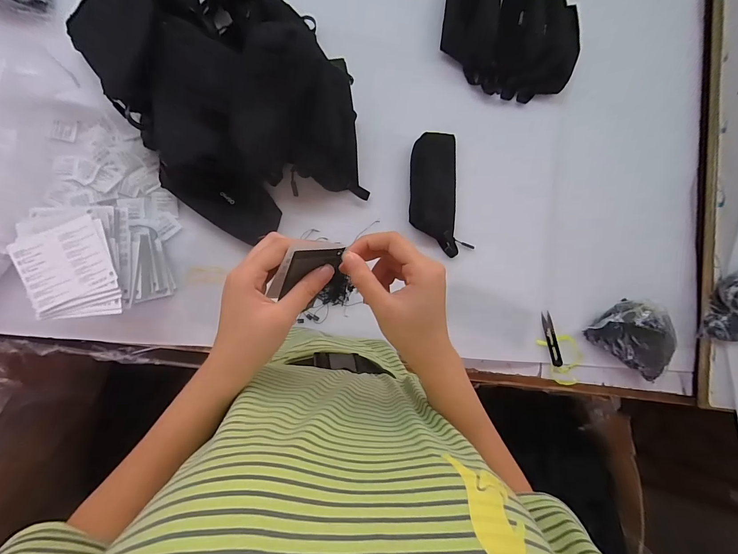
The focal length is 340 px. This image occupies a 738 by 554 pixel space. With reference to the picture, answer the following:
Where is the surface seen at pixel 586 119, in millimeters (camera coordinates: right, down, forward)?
(679, -493, 1062)

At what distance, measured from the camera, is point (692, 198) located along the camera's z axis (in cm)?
72.7

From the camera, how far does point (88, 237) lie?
16.69 inches

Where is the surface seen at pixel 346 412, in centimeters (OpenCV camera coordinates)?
(-1.8, 11.2, 28.2)

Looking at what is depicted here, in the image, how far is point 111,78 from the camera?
0.46m

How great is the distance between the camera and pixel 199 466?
0.20m

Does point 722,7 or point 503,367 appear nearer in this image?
point 503,367

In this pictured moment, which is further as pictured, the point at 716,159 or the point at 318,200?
the point at 716,159

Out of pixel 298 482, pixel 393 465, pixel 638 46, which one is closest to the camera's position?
pixel 298 482

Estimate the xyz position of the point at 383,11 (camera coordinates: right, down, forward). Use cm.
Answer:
(2.7, -48.8, 62.4)

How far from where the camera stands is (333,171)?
56.2 centimetres

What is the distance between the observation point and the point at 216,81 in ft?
1.42

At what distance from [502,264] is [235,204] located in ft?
1.80

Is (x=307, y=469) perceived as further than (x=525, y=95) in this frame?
No

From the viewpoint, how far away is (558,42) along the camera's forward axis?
2.065ft

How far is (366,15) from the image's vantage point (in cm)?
62.4

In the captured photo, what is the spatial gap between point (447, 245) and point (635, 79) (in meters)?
0.79

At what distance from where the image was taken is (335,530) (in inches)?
7.02

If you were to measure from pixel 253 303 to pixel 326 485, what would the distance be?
137mm

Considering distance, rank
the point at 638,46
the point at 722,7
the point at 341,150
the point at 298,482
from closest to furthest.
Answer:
the point at 298,482, the point at 341,150, the point at 722,7, the point at 638,46

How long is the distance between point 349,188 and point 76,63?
0.47 metres

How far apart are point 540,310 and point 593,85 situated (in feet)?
2.70

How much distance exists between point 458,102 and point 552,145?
0.20 meters
